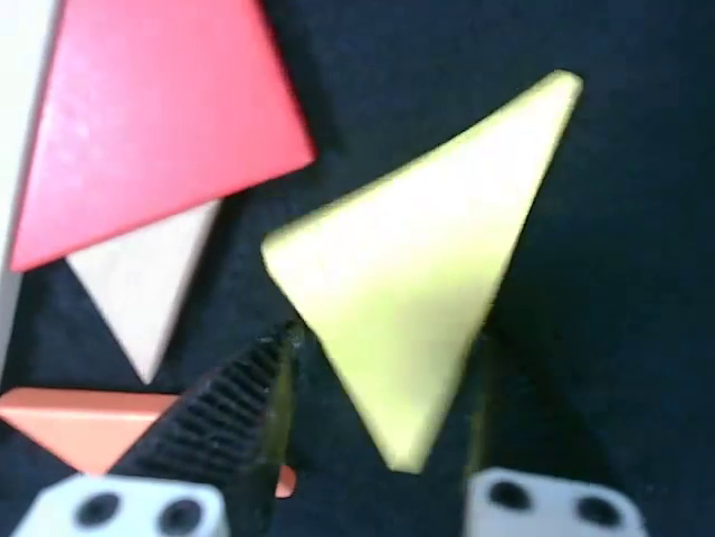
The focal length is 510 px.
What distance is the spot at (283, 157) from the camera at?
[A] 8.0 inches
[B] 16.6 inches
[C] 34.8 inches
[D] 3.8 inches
D
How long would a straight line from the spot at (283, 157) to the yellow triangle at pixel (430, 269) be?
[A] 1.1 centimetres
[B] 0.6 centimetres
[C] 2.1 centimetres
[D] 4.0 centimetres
D
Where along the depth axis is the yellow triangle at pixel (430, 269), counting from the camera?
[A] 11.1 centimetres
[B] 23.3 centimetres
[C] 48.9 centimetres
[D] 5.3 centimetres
A
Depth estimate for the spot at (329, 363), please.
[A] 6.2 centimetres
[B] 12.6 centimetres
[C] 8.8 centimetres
B
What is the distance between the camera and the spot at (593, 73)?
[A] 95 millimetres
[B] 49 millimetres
A
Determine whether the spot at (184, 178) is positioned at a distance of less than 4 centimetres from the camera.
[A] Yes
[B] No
B
